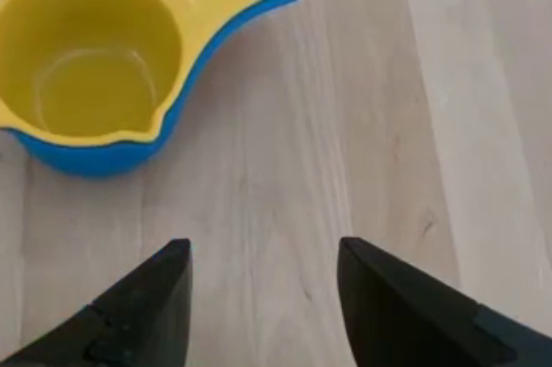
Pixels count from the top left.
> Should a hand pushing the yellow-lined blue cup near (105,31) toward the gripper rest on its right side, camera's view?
No.
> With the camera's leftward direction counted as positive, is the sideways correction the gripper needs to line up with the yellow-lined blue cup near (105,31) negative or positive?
Positive.
